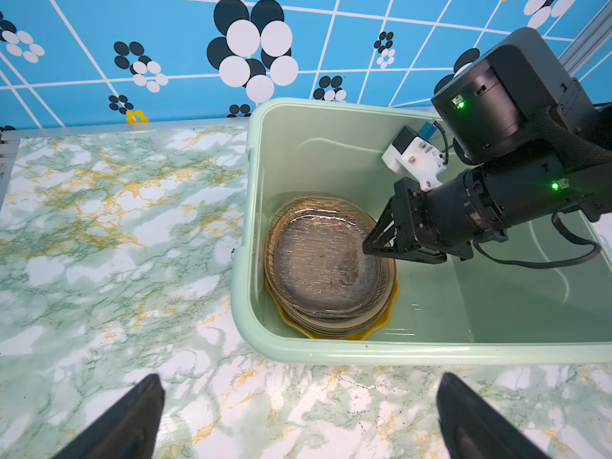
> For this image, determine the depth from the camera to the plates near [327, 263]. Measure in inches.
Approx. 15.5 inches.
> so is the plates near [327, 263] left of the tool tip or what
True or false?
False.
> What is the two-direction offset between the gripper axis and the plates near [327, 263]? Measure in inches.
Right by 1.8 inches, then down by 5.1 inches.
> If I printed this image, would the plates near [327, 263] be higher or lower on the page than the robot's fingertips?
Higher.
